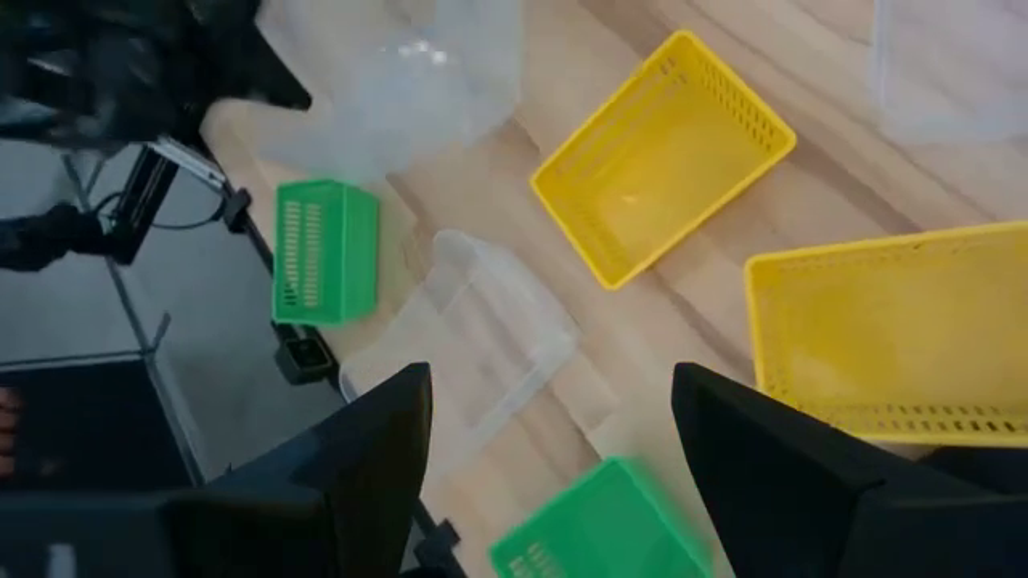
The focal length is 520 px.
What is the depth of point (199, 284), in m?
2.299
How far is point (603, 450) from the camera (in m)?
0.432
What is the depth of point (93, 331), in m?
2.451
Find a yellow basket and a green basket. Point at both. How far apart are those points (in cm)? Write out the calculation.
Yellow basket: at (890, 315), depth: about 32.8 cm
Green basket: at (326, 215), depth: about 60.0 cm
Gap in the image plane: about 46.5 cm
Depth gap = 60.0 - 32.8 = 27.2 cm
Straight-line distance = sqrt(gap in the image plane^2 + depth gap^2) = sqrt(46.5^2 + 27.2^2) = 53.9 cm
